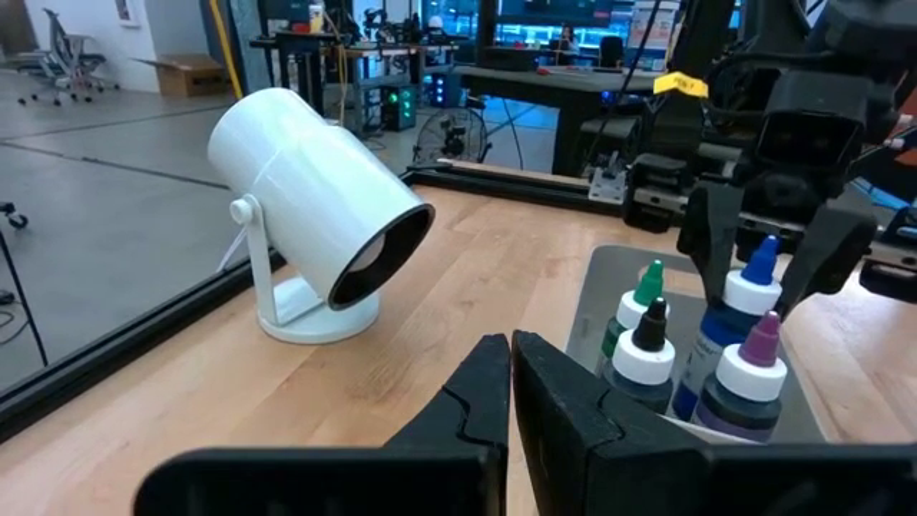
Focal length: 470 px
<question>If the black-tipped bottle at (645,350) were knocked directly away from the large white cylinder at (348,221), would it slide toward the right or left edge of the picture?</question>
<answer>right</answer>
<question>Suppose the black-tipped bottle at (645,350) is centered in the frame; which way should the camera turn to center the large white cylinder at (348,221) instead, right or left?</question>
<answer>left</answer>
